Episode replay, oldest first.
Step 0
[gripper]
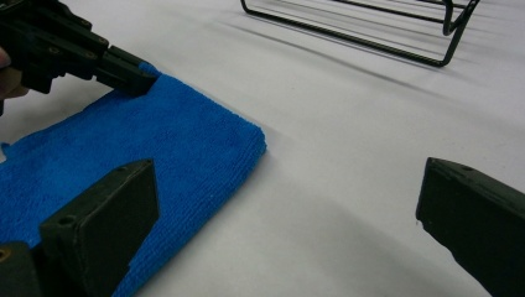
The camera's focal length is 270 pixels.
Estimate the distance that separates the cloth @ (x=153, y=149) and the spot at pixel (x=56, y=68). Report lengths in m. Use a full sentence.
The estimated distance from the spot at pixel (x=56, y=68) to the cloth @ (x=153, y=149) is 0.086 m.
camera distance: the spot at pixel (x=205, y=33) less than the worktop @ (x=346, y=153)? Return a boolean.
False
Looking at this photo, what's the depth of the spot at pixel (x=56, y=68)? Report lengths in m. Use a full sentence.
The distance from the camera to the spot at pixel (x=56, y=68) is 0.181 m.
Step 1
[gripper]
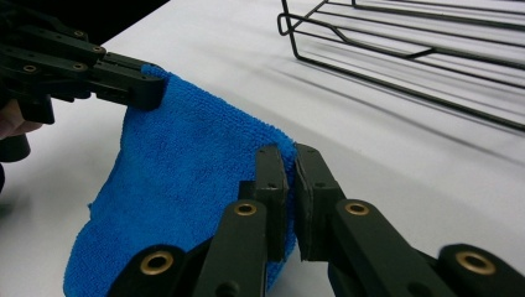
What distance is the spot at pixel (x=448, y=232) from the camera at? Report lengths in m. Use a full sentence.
The spot at pixel (x=448, y=232) appears at a camera distance of 0.148 m.
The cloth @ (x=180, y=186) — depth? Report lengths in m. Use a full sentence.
By my estimate, the cloth @ (x=180, y=186) is 0.165 m from the camera.
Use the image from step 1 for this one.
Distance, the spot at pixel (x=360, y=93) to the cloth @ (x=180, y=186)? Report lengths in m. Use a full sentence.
Measured point to point, the spot at pixel (x=360, y=93) and the cloth @ (x=180, y=186) are 0.165 m apart.
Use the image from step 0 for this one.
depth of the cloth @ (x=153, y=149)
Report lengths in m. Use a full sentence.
The cloth @ (x=153, y=149) has a depth from the camera of 0.183 m.
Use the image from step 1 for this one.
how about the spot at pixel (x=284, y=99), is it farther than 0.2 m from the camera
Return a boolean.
True
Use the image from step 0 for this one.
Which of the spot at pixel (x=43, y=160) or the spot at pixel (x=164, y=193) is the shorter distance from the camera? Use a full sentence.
Out of the spot at pixel (x=43, y=160) and the spot at pixel (x=164, y=193), closest to the camera is the spot at pixel (x=164, y=193).
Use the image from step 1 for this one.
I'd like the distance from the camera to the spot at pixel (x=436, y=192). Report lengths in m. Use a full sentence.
Seen from the camera, the spot at pixel (x=436, y=192) lies at a depth of 0.162 m.
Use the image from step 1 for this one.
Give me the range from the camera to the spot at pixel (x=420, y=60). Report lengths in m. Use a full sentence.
Looking through the camera, the spot at pixel (x=420, y=60) is about 0.232 m away.
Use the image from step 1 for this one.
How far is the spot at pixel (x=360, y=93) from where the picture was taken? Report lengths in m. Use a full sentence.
The estimated depth of the spot at pixel (x=360, y=93) from the camera is 0.229 m.
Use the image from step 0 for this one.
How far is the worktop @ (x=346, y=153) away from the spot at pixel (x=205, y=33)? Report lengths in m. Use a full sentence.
The spot at pixel (x=205, y=33) lies at a distance from the worktop @ (x=346, y=153) of about 0.200 m.
